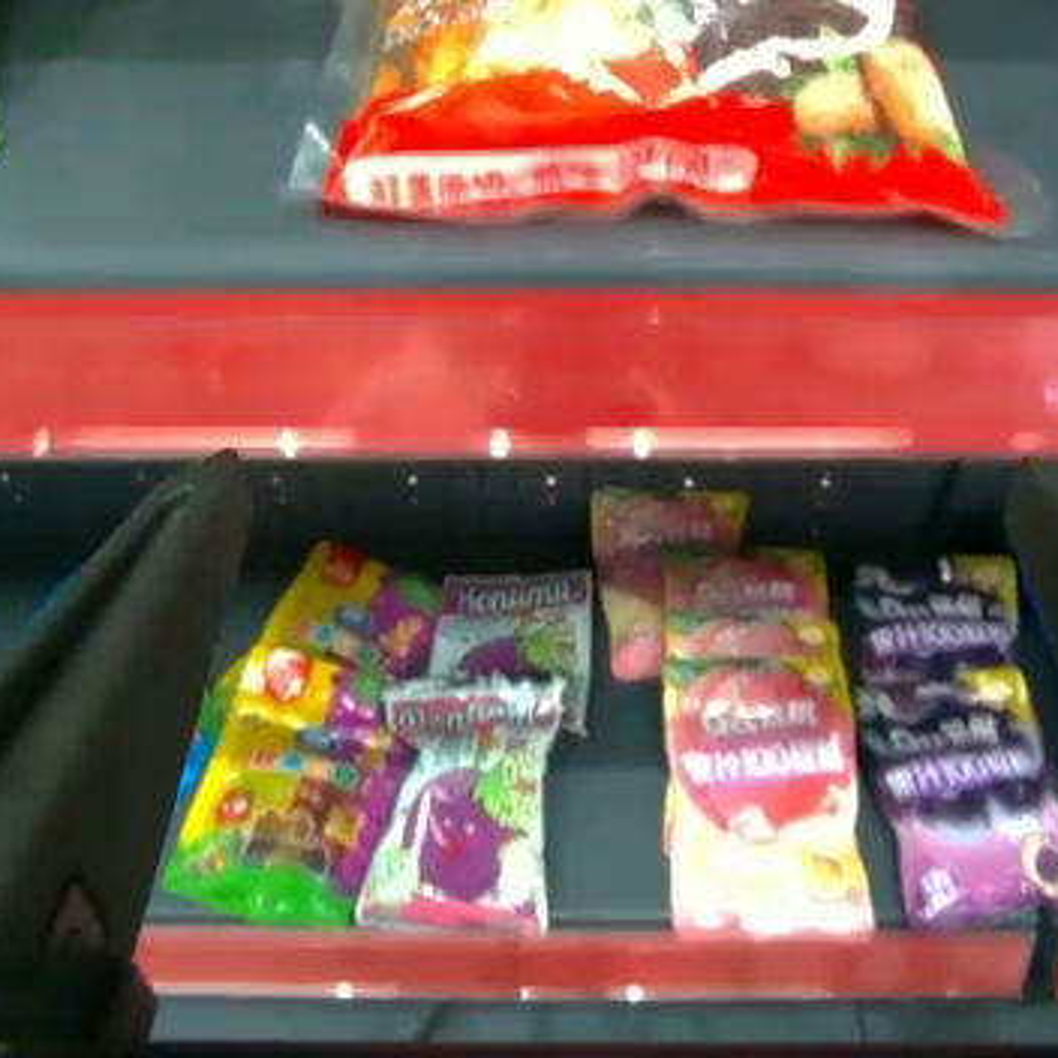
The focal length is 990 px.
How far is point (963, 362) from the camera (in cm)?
26.8
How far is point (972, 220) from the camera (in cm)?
25.8
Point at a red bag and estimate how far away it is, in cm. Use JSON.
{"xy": [650, 97], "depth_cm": 27.4}
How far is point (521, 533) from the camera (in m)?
0.716
